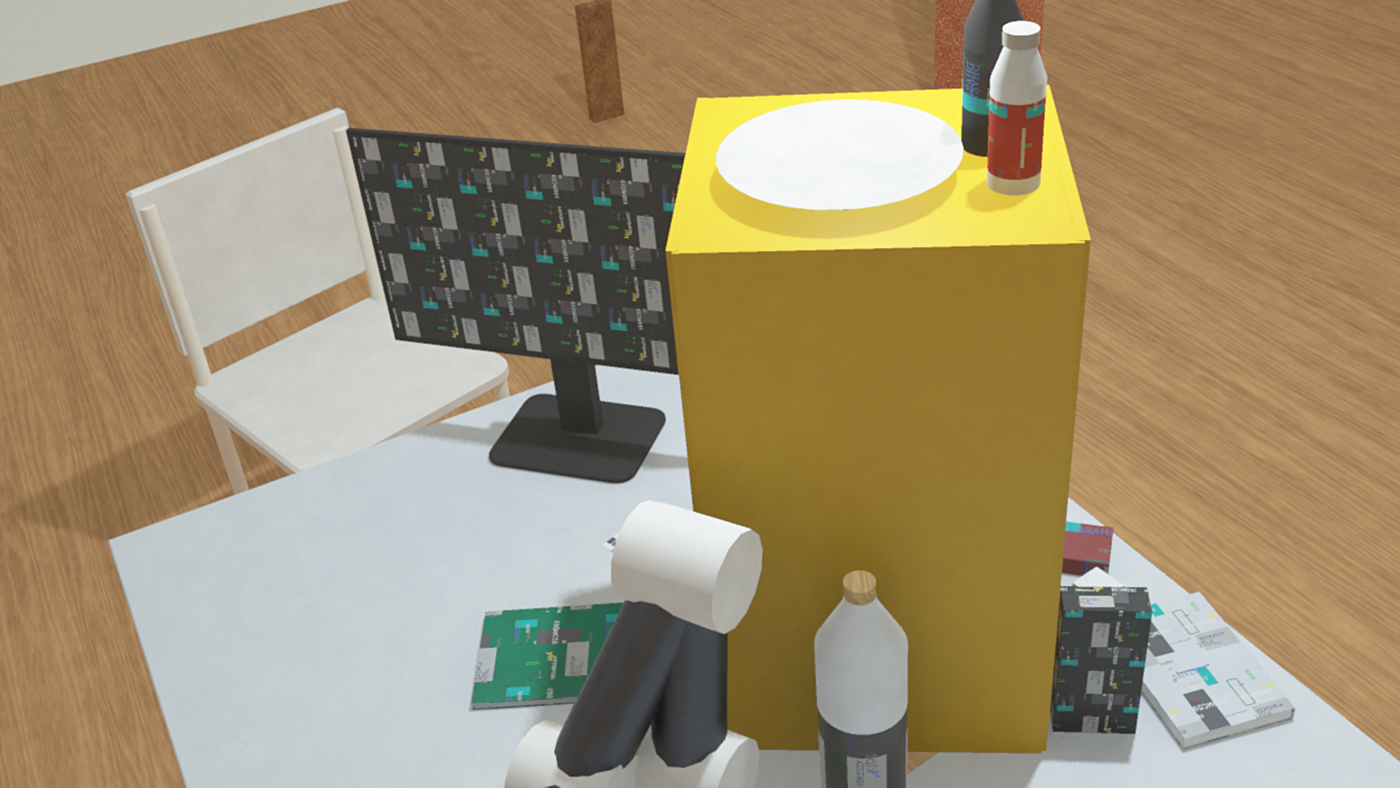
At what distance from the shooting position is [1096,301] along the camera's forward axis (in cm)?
349.0

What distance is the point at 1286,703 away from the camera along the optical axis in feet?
5.097

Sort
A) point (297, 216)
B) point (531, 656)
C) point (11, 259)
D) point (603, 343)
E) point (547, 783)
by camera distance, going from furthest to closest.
point (11, 259)
point (297, 216)
point (603, 343)
point (531, 656)
point (547, 783)

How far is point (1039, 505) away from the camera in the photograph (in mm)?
1353

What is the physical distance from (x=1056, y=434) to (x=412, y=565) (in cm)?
91.5

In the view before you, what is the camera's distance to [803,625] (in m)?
1.468

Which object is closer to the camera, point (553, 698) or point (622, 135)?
point (553, 698)

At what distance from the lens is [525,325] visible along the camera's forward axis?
197.5 cm

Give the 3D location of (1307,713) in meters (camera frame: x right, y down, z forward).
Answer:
(0.652, 0.343, 1.564)

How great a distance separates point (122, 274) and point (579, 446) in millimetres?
2434

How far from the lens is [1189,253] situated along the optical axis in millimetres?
3637

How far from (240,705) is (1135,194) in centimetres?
293.1

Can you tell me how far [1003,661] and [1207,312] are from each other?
85.91 inches

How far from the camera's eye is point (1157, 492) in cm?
290.2

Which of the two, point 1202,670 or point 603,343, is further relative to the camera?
point 603,343

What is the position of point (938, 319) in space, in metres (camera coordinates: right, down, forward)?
(0.204, -0.064, 1.245)

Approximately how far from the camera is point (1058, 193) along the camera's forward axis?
1263 mm
